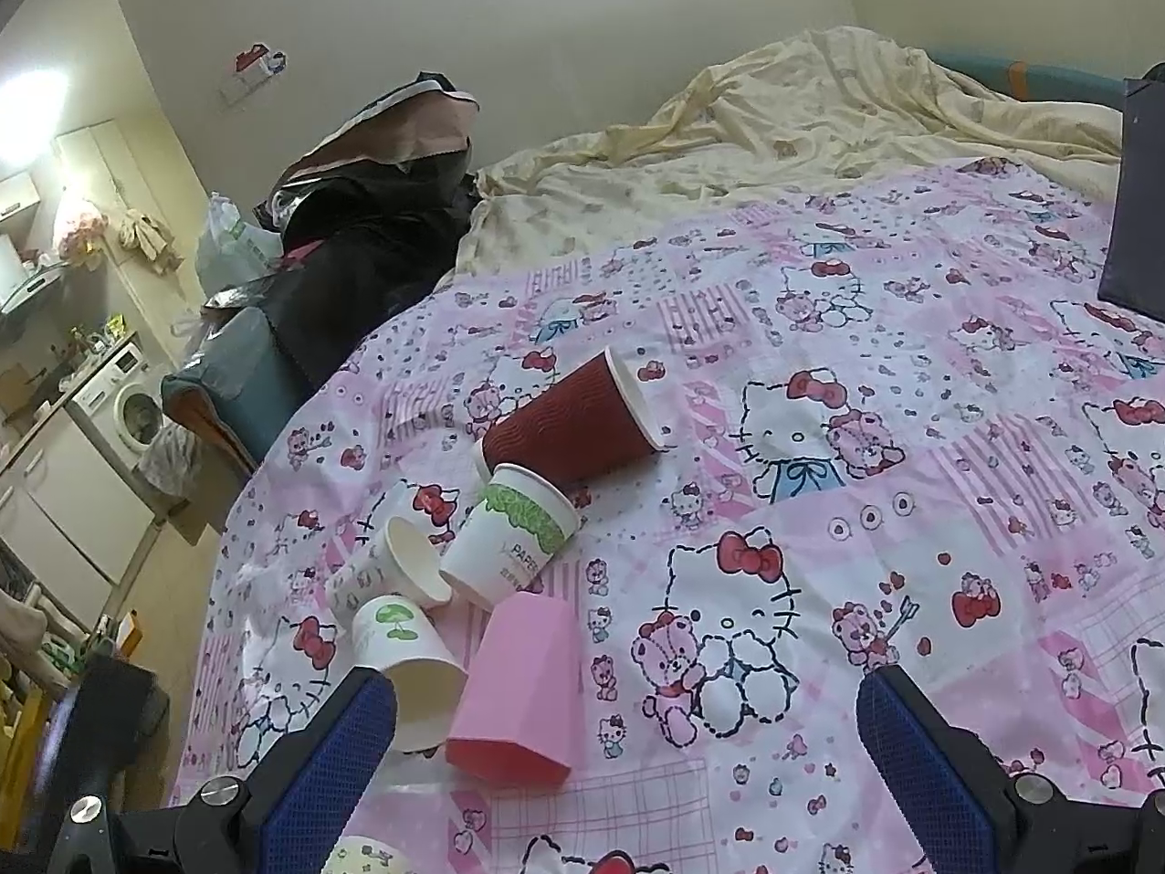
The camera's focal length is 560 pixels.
the patterned paper cup @ (523, 520) real-world length	9 cm.
camera depth of the patterned paper cup @ (523, 520)	35 cm.
breadth of the patterned paper cup @ (523, 520)	6 cm.
the pink carton @ (519, 718) distance from lens	25 cm.
the pink carton @ (519, 718) - width	6 cm.
